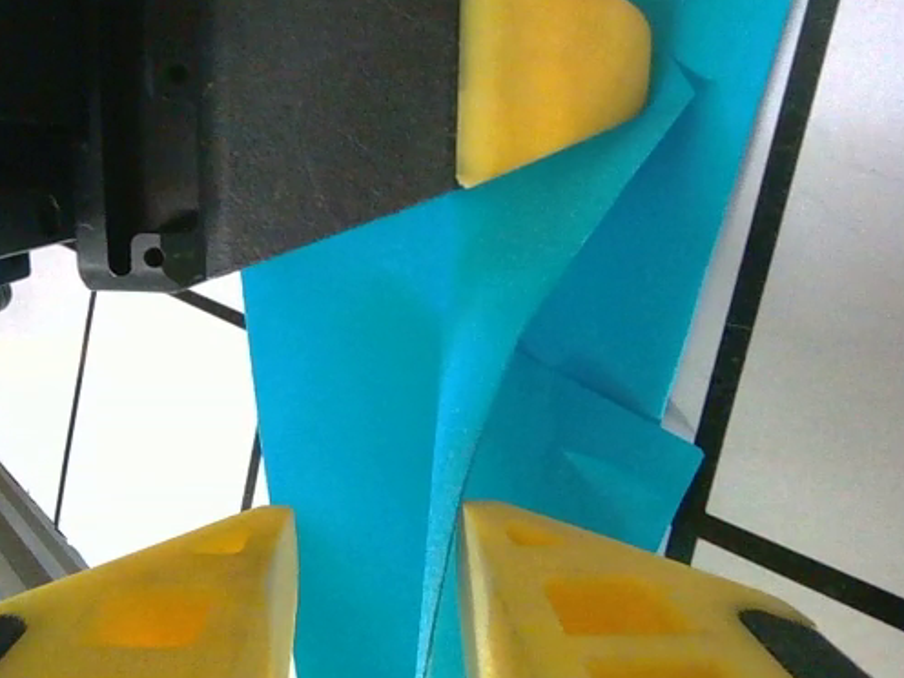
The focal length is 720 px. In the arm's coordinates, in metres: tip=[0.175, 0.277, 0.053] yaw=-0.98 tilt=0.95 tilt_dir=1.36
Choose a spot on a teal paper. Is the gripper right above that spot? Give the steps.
Teal paper: pixel (389, 327)
Where the gripper would land: (551, 501)
Error right in the image ≈ -0.035 m
Error up in the image ≈ 0.033 m
Image right, in the arm's axes = (cos(yaw), sin(yaw)) = (cos(-0.98), sin(-0.98)) = (0.557, -0.830)
Image up, in the arm's axes = (-sin(yaw), cos(yaw)) = (0.830, 0.557)
Move = error right · image right + error up · image up = -0.035 · (0.557, -0.830) + 0.033 · (0.830, 0.557) = (0.008, 0.047) m
Target = tip + move = (0.175, 0.277) + (0.008, 0.047) = (0.183, 0.324) m
Distance to move = √(0.008² + 0.047²) = 0.048 m
Lined up (within 0.02 m)? 0.048 ≥ 0.02, so no
